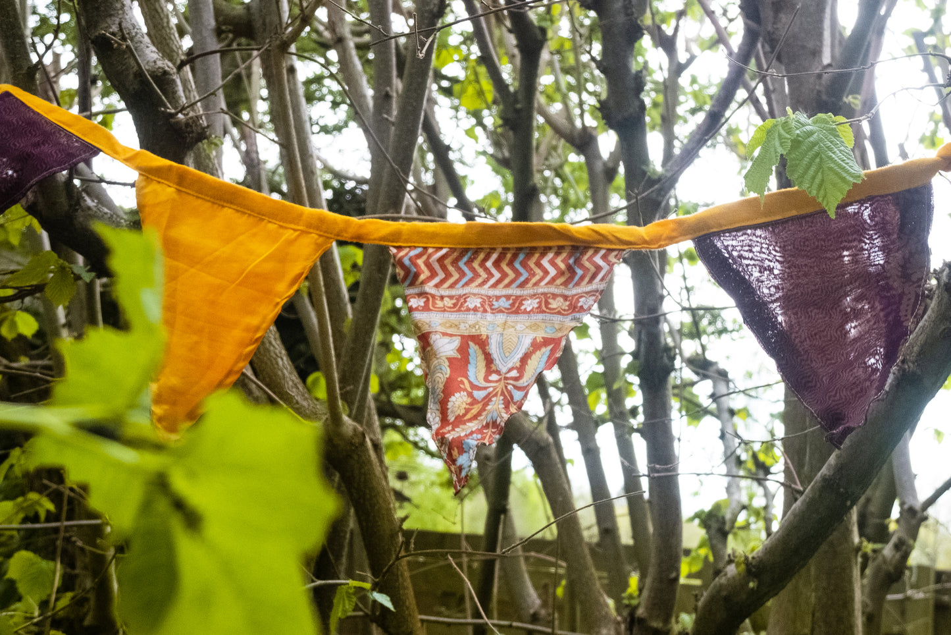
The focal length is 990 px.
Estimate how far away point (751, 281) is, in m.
0.864
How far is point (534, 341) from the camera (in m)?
0.859
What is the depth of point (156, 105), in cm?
93.3
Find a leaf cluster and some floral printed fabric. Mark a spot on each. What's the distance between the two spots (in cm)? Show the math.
Leaf cluster: at (805, 156), depth ≈ 79.0 cm
Floral printed fabric: at (493, 331), depth ≈ 85.9 cm
Gap across the image ≈ 28.5 cm
Depth gap = 85.9 - 79.0 = 6.9 cm
Total distance = sqrt(gap across the image^2 + depth gap^2) = sqrt(28.5^2 + 6.9^2) = 29.3 cm
